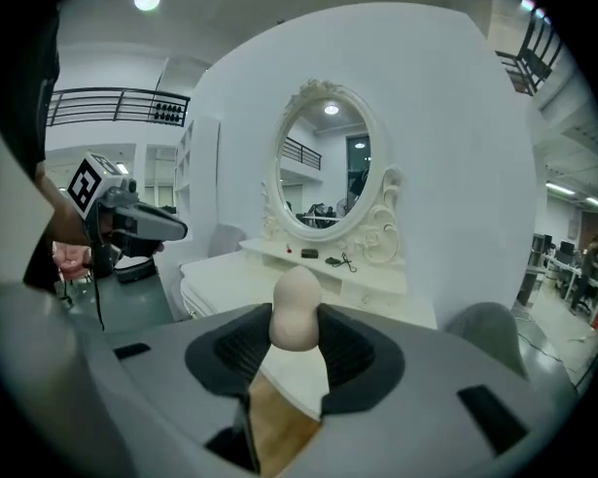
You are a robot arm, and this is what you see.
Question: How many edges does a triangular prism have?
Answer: A triangular prism has nine edges.

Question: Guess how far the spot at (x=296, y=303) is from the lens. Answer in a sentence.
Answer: I'd say 103 millimeters.

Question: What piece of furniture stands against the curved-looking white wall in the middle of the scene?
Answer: It is a white dressing table with an ornate oval mirror.

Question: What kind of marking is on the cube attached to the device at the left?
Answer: It has a black-and-white square marker pattern, like a fiducial tag.

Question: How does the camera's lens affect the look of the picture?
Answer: It gives a wide fisheye view, with straight lines bent and the corners dark.

